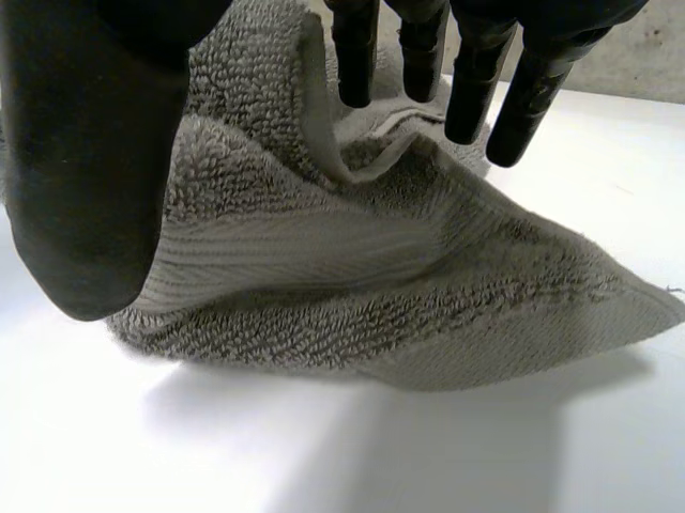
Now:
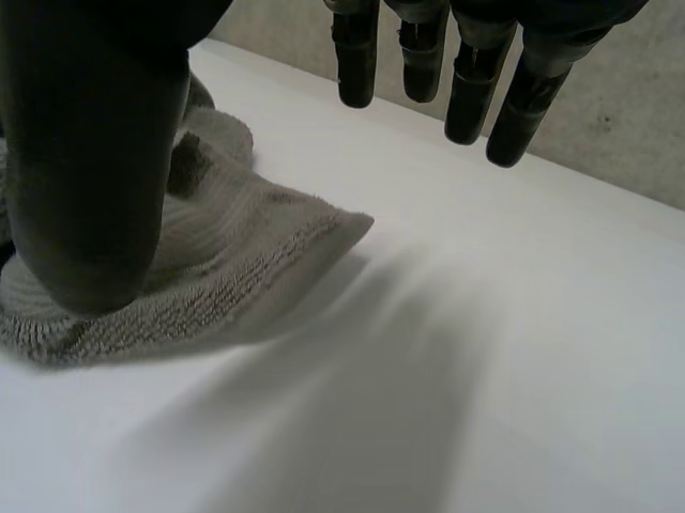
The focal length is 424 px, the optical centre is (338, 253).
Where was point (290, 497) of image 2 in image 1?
[427, 464]
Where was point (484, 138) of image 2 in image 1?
hidden
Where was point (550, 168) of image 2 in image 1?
[599, 99]
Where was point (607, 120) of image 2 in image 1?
[656, 33]
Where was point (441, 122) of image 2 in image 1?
hidden
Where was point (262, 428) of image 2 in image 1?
[373, 392]
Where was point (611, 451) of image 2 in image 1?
out of view
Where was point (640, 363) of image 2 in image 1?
out of view
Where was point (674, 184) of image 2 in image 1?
out of view
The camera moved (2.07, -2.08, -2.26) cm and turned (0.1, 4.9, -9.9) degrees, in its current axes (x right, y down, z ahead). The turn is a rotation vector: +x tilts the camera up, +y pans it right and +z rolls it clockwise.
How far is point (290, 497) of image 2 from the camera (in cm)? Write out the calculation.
In image 1: (427, 464)
Lens distortion: small
With the camera's turn undone = (427, 464) rotated by (-0.1, -4.9, 9.9) degrees = (353, 472)
Parallax in x = 353 − 290 = 63 px
Pixels from centre = 353 − 338 = 15 px
Depth = (focal length × move right − pixels from centre × move ahead) / parallax = (424 × 2.07 − 15 × (-2.26)) / 63 = (877.68 − (-33.9)) / 63 = 911.58 / 63 = 14.5 cm
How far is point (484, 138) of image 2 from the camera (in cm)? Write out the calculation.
In image 1: hidden, so can't triangulate
Depth ≈ 64.8 cm
